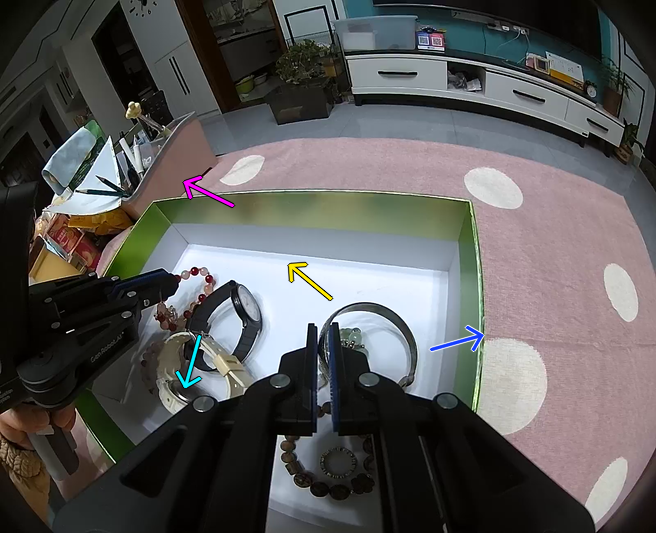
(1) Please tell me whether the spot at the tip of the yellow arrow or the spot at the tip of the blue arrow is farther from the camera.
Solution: The spot at the tip of the yellow arrow
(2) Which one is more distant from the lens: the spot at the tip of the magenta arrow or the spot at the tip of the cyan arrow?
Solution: The spot at the tip of the magenta arrow
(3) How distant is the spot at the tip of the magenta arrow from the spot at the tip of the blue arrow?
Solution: Roughly 410 mm
